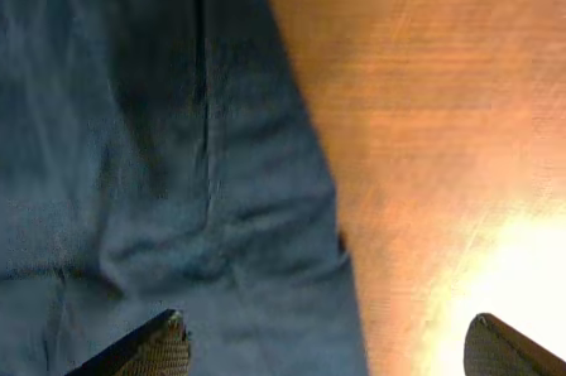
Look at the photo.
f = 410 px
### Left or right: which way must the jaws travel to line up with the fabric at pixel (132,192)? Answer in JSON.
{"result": "left"}

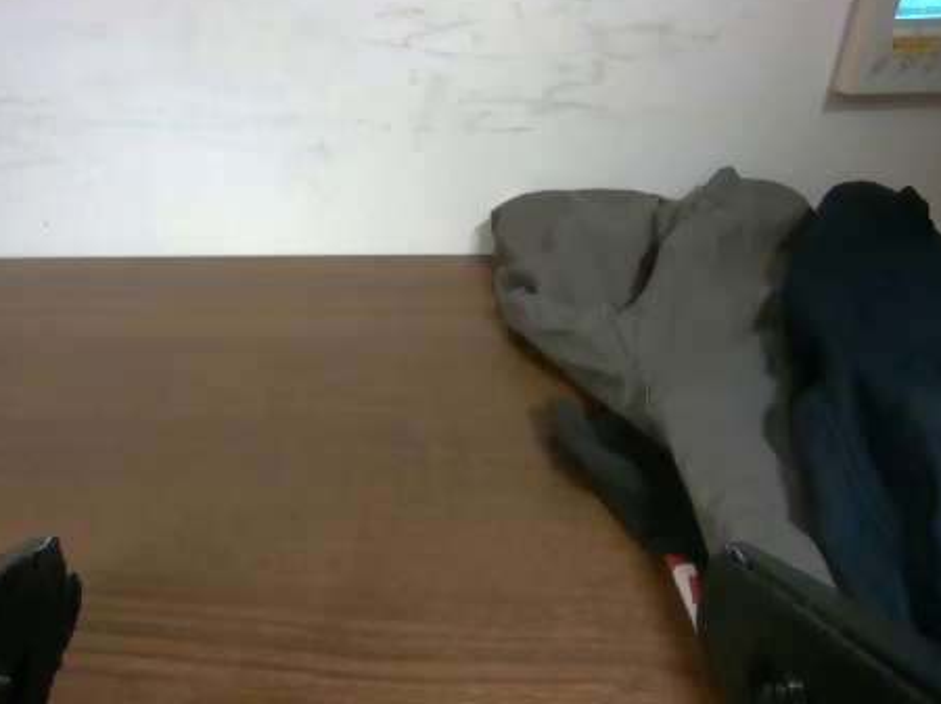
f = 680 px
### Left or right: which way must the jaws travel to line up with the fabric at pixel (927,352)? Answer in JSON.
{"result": "right"}

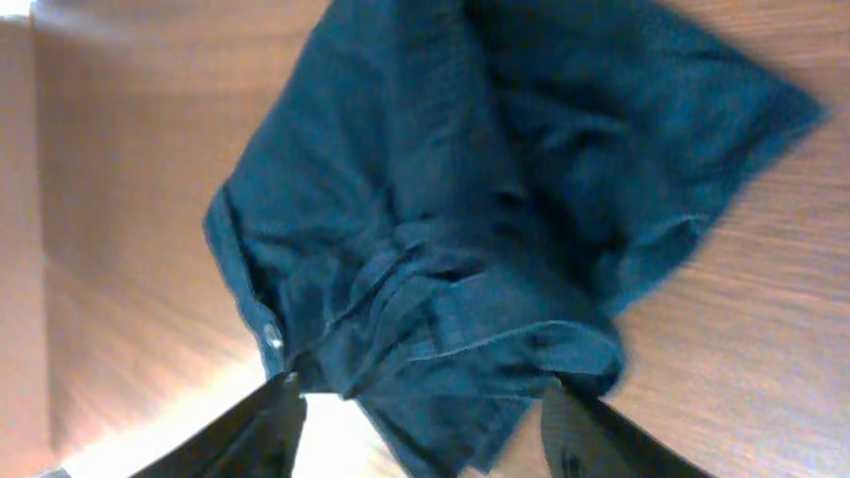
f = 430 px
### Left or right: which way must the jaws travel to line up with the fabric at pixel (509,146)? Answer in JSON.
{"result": "right"}

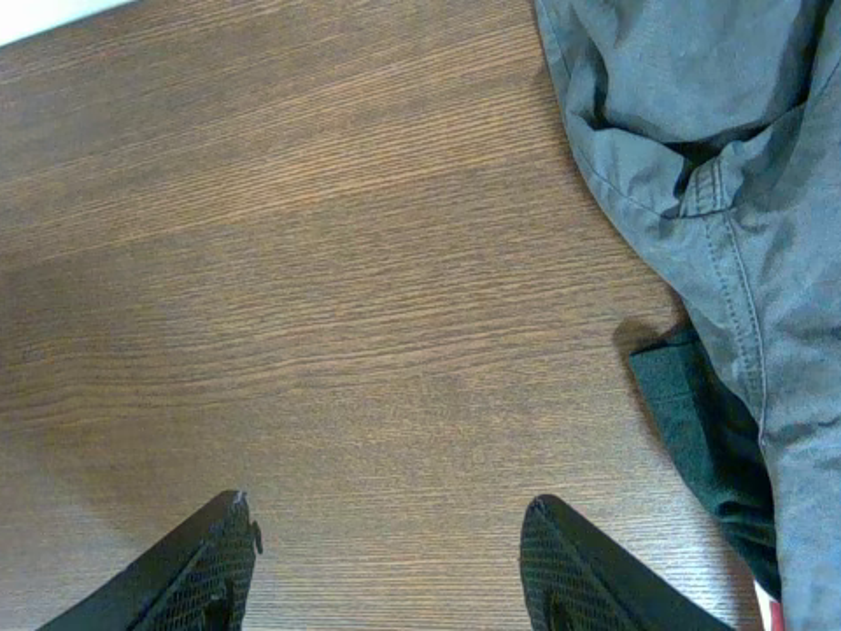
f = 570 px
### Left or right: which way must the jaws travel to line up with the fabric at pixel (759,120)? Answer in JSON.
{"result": "right"}

